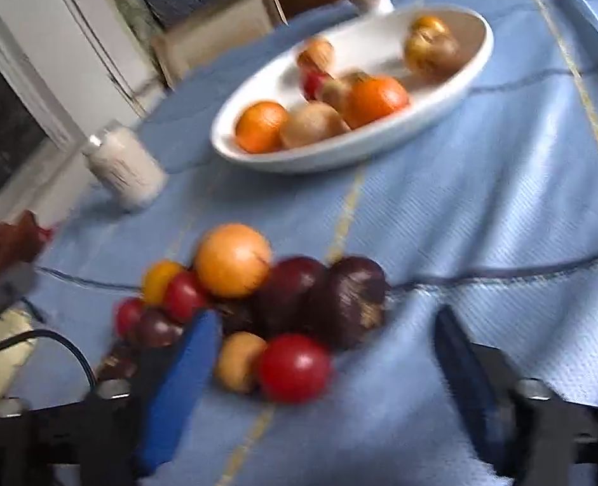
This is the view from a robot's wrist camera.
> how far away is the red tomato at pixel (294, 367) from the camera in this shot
15.3 centimetres
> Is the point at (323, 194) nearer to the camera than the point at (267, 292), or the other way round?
the point at (267, 292)
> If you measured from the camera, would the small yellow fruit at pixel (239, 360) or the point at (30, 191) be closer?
the small yellow fruit at pixel (239, 360)
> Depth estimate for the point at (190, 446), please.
16.9 centimetres
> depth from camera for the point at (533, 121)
20.2 centimetres
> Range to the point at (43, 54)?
116.9 centimetres
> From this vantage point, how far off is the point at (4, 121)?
114.5 centimetres
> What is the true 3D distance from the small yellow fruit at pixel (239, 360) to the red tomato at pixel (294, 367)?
3.1 centimetres
